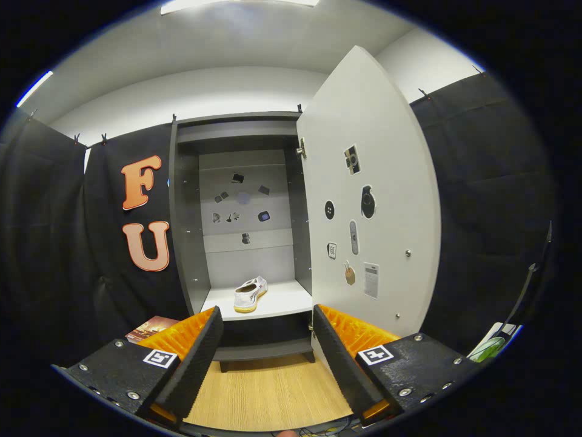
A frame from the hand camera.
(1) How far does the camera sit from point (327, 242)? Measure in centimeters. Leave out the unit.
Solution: 39.1
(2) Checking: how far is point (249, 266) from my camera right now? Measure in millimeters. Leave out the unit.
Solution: 715
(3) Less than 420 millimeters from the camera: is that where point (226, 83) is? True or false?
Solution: false
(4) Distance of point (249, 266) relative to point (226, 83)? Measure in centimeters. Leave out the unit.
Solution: 135.4
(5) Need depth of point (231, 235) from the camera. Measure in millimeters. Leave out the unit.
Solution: 708
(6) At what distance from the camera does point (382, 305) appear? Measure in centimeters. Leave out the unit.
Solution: 21.1
